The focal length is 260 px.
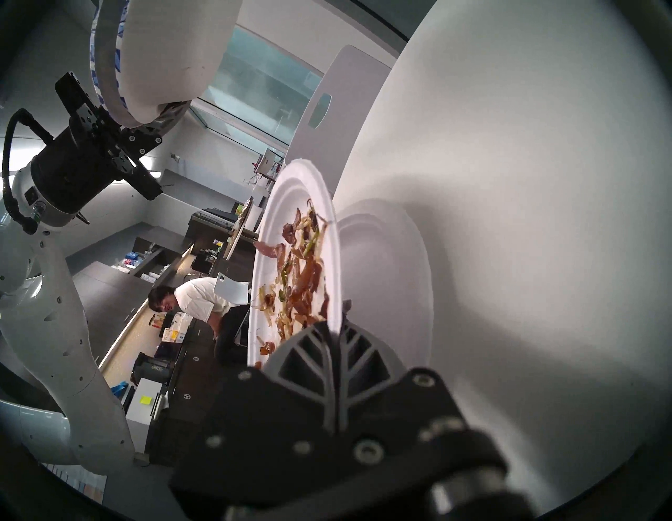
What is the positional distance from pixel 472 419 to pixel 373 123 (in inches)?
14.44

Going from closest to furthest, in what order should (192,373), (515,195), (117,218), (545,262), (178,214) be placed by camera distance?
(545,262)
(515,195)
(192,373)
(117,218)
(178,214)

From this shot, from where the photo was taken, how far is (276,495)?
39 millimetres

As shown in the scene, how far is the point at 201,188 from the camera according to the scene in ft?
17.663

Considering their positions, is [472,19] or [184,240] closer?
[472,19]

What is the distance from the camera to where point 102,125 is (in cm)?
17.7

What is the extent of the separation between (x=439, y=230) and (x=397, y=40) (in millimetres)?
1004

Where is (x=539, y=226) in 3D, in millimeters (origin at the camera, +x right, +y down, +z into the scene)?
(95, -13, 106)

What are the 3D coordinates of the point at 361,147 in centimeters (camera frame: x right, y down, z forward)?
(4.2, -15.5, 36.3)

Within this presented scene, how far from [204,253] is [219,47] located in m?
5.144

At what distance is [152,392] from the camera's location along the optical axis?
1.669 m

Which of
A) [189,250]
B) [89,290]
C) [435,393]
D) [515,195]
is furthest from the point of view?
[189,250]

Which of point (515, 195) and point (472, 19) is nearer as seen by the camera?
point (515, 195)

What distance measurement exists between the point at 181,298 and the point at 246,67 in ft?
6.849

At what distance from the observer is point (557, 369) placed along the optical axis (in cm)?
7.7

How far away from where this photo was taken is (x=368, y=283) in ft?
0.690

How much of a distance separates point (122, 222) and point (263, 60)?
4.173 metres

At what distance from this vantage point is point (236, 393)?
0.218 ft

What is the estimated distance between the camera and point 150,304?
1.962 m

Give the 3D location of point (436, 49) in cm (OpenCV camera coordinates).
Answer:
(12.4, -24.5, 26.7)

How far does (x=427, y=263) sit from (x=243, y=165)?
590.0cm

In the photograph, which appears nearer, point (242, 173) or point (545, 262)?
point (545, 262)

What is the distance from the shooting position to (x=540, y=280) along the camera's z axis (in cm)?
9.7
